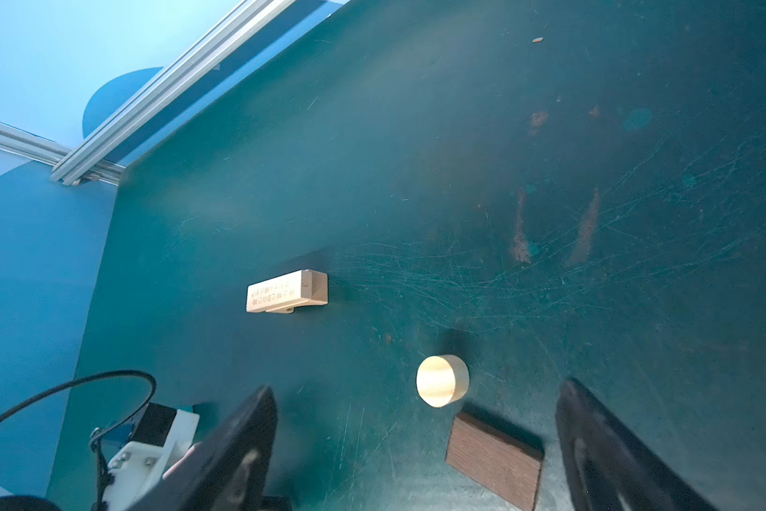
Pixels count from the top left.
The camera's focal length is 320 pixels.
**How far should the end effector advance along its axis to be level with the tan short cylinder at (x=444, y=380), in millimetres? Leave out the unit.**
88

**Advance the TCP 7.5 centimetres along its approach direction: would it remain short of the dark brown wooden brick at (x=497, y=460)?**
no

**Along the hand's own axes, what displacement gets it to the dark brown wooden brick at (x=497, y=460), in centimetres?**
right 6.0, down 13.7, forward 5.6

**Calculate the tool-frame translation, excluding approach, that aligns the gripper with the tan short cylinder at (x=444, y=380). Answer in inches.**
right 1.1, down 4.2

